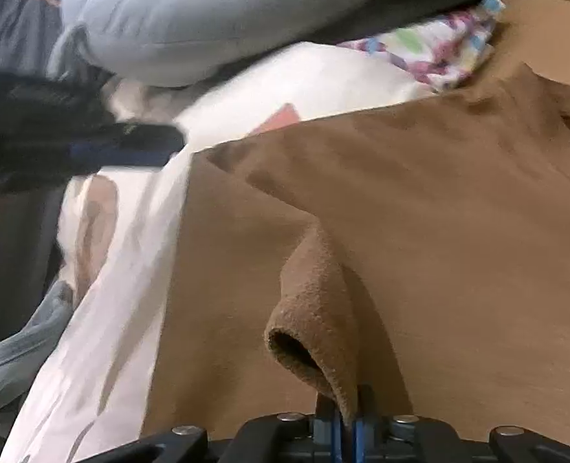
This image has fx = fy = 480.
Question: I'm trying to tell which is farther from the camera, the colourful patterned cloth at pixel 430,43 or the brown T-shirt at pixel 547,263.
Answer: The colourful patterned cloth.

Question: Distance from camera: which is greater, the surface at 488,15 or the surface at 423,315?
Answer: The surface at 488,15.

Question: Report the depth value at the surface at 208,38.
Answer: 0.300m.

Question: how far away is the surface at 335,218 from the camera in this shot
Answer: 0.242m.

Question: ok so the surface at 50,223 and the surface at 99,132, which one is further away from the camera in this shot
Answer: The surface at 50,223.

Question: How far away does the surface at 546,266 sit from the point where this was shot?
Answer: 0.178m.

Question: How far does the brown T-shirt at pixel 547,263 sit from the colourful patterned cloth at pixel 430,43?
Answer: 0.193m.

